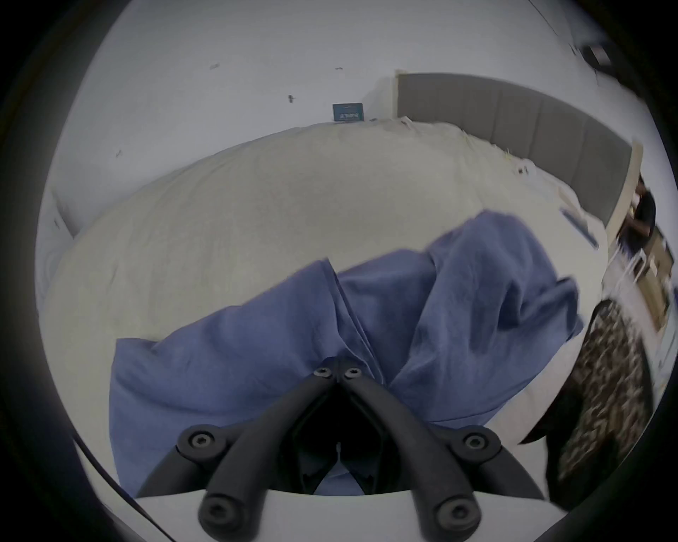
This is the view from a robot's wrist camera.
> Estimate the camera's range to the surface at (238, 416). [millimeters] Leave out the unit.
101
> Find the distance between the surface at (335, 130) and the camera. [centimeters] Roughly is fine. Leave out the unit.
65
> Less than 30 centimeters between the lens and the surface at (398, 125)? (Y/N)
N
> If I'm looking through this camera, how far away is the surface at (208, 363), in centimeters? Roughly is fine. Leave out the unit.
12
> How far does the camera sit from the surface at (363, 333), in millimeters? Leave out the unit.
126
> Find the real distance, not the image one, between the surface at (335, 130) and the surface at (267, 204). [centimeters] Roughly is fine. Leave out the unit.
60
